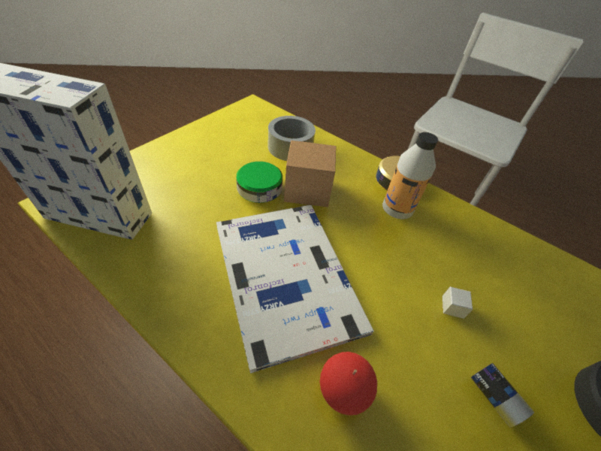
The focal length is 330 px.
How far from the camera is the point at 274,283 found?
1.559ft

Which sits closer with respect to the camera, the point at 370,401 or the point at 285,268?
the point at 370,401

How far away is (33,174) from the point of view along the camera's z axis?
45.2 centimetres

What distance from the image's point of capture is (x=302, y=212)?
0.574 m

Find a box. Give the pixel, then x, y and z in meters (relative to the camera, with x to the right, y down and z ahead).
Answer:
(309,173), at (0.016, -0.087, 0.550)

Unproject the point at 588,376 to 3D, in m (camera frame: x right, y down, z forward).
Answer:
(0.356, 0.186, 0.405)

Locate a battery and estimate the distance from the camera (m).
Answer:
(502,395), 0.380 m

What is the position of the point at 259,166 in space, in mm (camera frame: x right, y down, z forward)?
(-76, -110, 612)

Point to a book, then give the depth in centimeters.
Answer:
(288, 287), 47.2 centimeters

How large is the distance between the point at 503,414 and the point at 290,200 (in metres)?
0.427

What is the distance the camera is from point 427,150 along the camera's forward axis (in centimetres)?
50.9

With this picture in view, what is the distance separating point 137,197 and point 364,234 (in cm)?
37.3

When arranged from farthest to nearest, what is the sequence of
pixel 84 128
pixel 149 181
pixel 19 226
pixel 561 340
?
pixel 19 226
pixel 149 181
pixel 561 340
pixel 84 128

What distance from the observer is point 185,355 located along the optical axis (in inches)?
16.12

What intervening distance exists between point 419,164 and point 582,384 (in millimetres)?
353

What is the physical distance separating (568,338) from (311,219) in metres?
0.414

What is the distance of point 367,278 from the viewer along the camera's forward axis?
20.00 inches

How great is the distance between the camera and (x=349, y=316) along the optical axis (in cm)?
45.0

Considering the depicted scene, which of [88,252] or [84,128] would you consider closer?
[84,128]

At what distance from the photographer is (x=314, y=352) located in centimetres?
42.4
